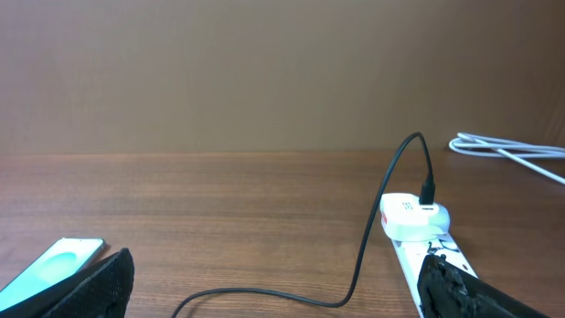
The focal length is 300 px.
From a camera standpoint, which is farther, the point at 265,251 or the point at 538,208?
the point at 538,208

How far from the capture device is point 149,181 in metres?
0.54

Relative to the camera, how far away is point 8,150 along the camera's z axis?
678 millimetres

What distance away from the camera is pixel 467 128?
0.61 metres

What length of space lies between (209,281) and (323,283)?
12.4cm

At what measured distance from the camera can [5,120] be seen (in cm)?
64.3

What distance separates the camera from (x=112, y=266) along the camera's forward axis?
0.08m

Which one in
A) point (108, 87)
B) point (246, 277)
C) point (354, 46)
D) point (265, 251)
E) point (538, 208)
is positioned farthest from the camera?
point (108, 87)

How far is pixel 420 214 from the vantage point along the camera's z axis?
13.05 inches

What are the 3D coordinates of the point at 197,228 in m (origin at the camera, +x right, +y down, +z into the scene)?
(-0.118, 0.097, 0.410)

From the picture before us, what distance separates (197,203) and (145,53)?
1.046 ft

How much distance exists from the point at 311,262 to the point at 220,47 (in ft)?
1.37

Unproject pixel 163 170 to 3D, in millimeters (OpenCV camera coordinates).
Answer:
(-235, 23, 579)

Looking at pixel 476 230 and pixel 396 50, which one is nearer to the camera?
pixel 476 230

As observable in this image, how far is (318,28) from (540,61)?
1.351ft

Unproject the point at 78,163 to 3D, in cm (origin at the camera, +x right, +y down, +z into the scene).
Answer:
(-44.1, 0.9, 62.6)

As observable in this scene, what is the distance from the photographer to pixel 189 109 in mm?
614

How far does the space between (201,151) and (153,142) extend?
0.11 metres

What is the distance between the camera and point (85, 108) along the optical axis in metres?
0.62

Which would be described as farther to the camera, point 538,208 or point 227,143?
point 227,143

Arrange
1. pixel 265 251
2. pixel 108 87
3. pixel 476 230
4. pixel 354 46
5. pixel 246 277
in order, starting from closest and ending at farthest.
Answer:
pixel 246 277 → pixel 265 251 → pixel 476 230 → pixel 354 46 → pixel 108 87

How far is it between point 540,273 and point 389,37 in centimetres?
41.4

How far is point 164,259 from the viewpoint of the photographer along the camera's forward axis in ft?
1.17
